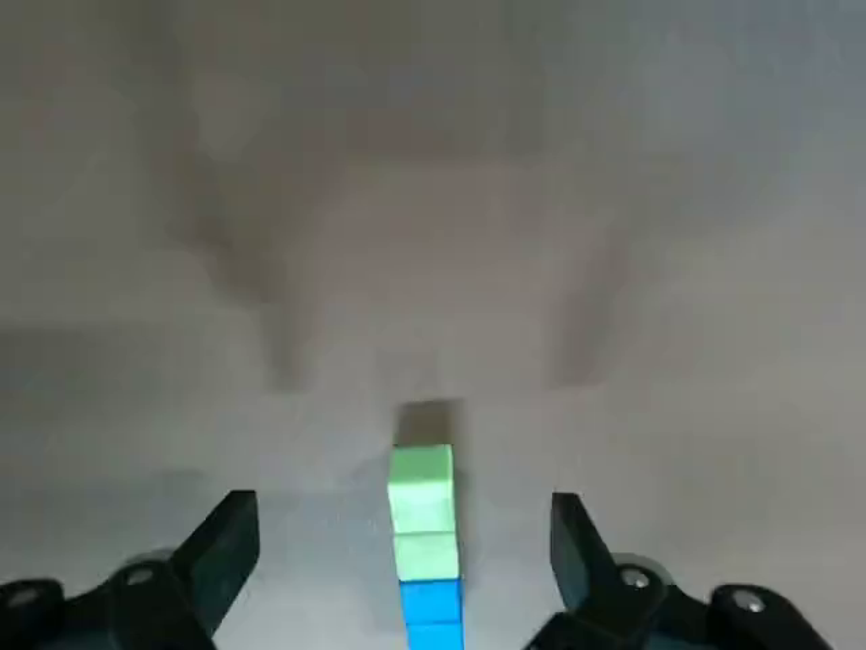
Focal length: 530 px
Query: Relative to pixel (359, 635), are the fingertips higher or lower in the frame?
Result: higher
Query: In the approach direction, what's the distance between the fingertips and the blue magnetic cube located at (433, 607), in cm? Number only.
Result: 1.6
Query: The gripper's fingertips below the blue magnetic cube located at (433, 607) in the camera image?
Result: no
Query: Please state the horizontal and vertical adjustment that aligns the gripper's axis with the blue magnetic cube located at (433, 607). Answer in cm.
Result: right: 0.7, down: 4.5
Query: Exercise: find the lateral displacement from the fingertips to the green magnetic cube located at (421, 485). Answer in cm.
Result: right: 0.4
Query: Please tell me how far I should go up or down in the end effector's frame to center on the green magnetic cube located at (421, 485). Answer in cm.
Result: up: 0.4
